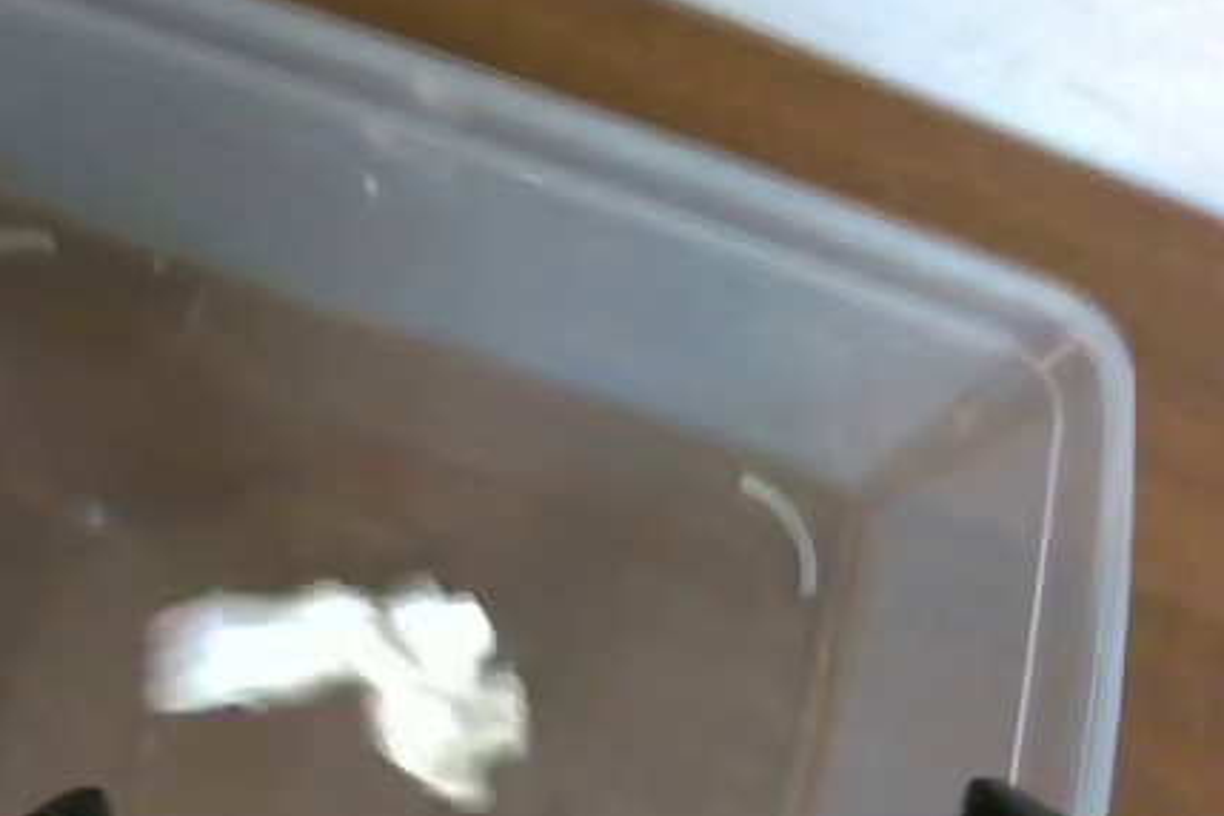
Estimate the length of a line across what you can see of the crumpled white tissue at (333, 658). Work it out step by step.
Physical size ≈ 10.0 cm
Endpoints: (172, 606), (530, 722)
Size in the image = √((530 - 172)² + (722 - 606)²) = 376 px
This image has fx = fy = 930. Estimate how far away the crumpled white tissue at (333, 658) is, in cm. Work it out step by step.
Depth = focal length · physical size / size in the image = 930 · 10.0 / 376 = 24.7 cm
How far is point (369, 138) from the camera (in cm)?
20.9
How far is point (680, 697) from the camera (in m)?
0.254
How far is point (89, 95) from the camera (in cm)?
22.6
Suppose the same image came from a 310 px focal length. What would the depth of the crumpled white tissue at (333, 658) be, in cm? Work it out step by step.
Depth = focal length · physical size / size in the image = 310 · 10.0 / 376 = 8.2 cm
